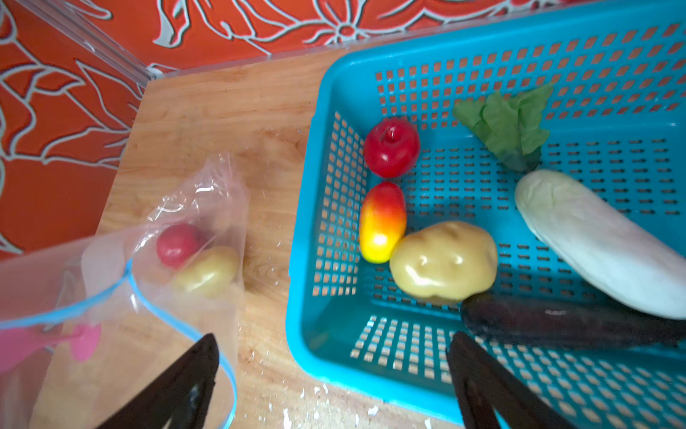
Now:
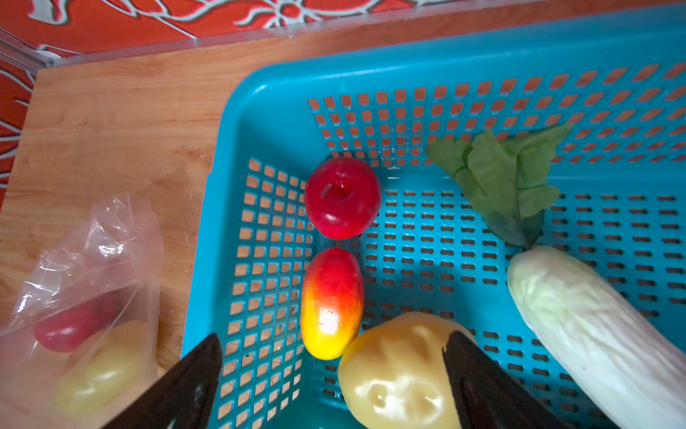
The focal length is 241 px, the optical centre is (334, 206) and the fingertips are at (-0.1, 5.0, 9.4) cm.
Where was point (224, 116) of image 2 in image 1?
[322, 83]
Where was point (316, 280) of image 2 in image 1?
[372, 202]
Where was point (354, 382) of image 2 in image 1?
[405, 259]
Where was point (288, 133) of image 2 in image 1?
[358, 99]
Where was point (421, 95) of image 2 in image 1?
[450, 65]
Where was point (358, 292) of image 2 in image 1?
[404, 212]
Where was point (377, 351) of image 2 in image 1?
[420, 237]
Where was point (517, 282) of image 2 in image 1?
[520, 193]
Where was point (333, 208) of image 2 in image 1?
[387, 150]
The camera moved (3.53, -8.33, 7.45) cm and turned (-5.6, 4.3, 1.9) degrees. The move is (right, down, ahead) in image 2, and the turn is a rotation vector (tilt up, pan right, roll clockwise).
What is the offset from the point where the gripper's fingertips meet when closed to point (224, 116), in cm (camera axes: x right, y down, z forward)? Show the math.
Same point in image 1: (322, 83)
Lens distortion: small
With the camera's turn undone = (322, 83) rotated by (5.6, -4.3, -1.9) degrees = (298, 51)
Disparity in x = 298 - 224 = 74 px
Pixels from centre = 298 - 334 = -36 px
Depth = (focal length * move right - pixels from centre * move ahead) / disparity = (241 * 3.53 - (-36) * 7.45) / 74 = (850.73 - (-268.2)) / 74 = 1118.93 / 74 = 15.1 cm
Right of the camera ≈ -6.9 cm
Down from the camera ≈ -5.3 cm
From the fingertips = (right, down, depth) - fingertips = (-6.9, -5.3, 15.1) - (-0.1, 5.0, 9.4) = (-6.8, -10.3, 5.7) cm
Between the fingers? no
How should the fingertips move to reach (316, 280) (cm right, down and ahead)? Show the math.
Same point in image 1: (372, 202)
Lens distortion: small
With the camera's turn undone = (372, 202) rotated by (5.6, -4.3, -1.9) degrees = (353, 178)
Disparity in y = 178 - 280 = -102 px
Pixels from centre = 178 - 206 = -28 px
Depth = (focal length * move down - pixels from centre * move ahead) / disparity = (241 * (-8.33) - (-28) * 7.45) / (-102) = (-2007.53 - (-208.6)) / (-102) = -1798.93 / (-102) = 17.6 cm
Right of the camera ≈ -1.4 cm
Down from the camera ≈ 5.0 cm
From the fingertips = (right, down, depth) - fingertips = (-1.4, 5.0, 17.6) - (-0.1, 5.0, 9.4) = (-1.3, 0.0, 8.2) cm
Between the fingers? no
